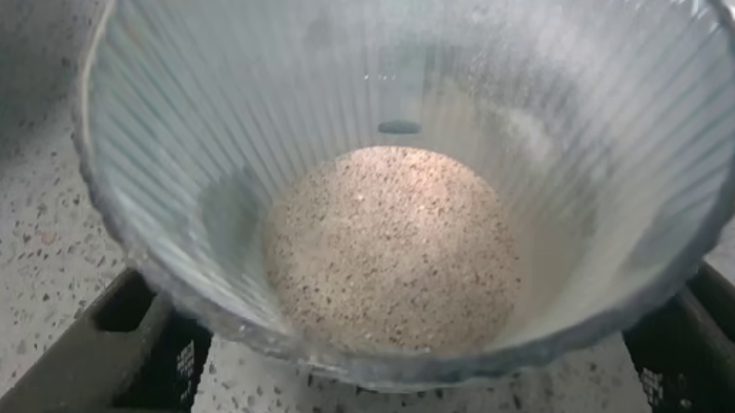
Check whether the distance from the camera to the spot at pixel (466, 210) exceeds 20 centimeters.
No.
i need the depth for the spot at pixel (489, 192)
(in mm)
Roughly 160 millimeters.
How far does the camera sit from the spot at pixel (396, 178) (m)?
Roughly 0.165 meters.
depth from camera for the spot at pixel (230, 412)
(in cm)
Roughly 14.1 centimeters.
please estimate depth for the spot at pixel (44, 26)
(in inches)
Roughly 8.7 inches.
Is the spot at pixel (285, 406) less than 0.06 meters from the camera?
No.
